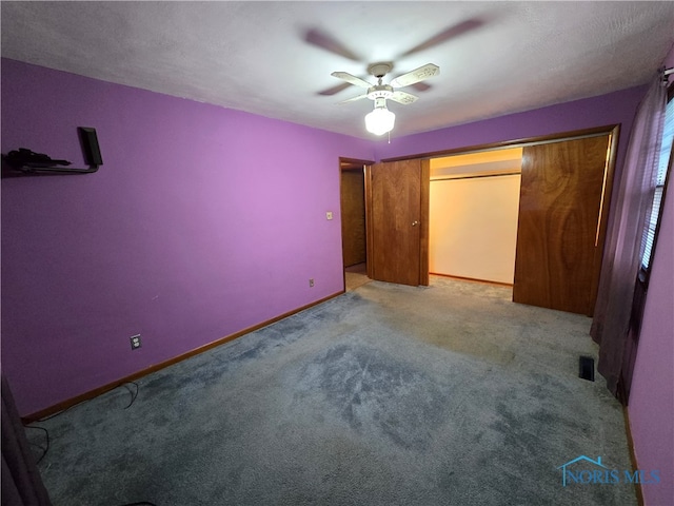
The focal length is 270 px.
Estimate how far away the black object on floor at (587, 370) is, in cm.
209.0
